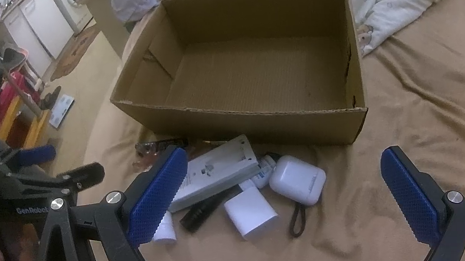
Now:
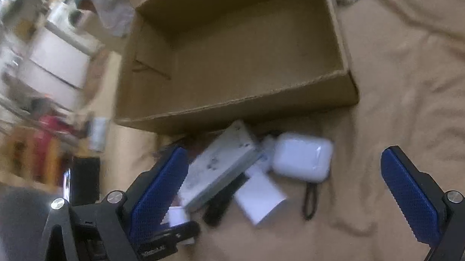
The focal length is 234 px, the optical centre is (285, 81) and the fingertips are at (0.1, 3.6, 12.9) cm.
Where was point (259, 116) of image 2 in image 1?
[260, 136]
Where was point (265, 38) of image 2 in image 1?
[277, 70]
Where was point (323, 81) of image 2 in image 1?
[340, 114]
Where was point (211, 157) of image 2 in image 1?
[207, 163]
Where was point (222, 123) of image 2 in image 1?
[223, 133]
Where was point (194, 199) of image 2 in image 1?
[179, 200]
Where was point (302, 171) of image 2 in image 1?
[298, 192]
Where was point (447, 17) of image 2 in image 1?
[437, 88]
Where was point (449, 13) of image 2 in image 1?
[440, 85]
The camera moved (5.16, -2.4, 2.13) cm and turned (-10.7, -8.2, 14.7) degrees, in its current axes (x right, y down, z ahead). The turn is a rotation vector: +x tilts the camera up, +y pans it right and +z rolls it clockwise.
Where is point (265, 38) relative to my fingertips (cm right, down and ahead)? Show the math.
In image 1: (277, 70)
Lens distortion: small
Without the rotation = (277, 70) rotated by (10.7, 8.2, -14.7) degrees = (302, 24)
Parallax in x = 302 - 265 = 37 px
Pixels from centre = 302 - 285 = 17 px
Depth = (focal length * move right - pixels from centre * move ahead) / parallax = (234 * 5.16 - 17 * 2.13) / 37 = (1207.44 - 36.21) / 37 = 1171.23 / 37 = 31.7 cm
Right of the camera = (x - centre x) * depth / focal length = (265 - 285) * 31.7 / 234 = -2.7 cm
Down from the camera = (y - centre y) * depth / focal length = (38 - 81) * 31.7 / 234 = -5.8 cm
Offset = (right, down, depth) - fingertips = (-2.7, -5.8, 31.7) - (0.1, 3.6, 12.9) = (-2.8, -9.4, 18.8) cm
Between the fingers? no
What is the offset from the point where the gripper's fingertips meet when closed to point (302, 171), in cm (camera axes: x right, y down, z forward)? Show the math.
In image 1: (298, 192)
Lens distortion: noticeable, but triangulation still works here
Without the rotation = (298, 192) rotated by (10.7, 8.2, -14.7) degrees = (351, 134)
Parallax in x = 351 - 302 = 49 px
Pixels from centre = 351 - 285 = 66 px
Depth = (focal length * move right - pixels from centre * move ahead) / parallax = (234 * 5.16 - 66 * 2.13) / 49 = (1207.44 - 140.58) / 49 = 1066.86 / 49 = 21.8 cm
Right of the camera: about 1.7 cm
Down from the camera: about 8.8 cm
Offset = (right, down, depth) - fingertips = (1.7, 8.8, 21.8) - (0.1, 3.6, 12.9) = (1.6, 5.2, 8.9) cm
Between the fingers? no
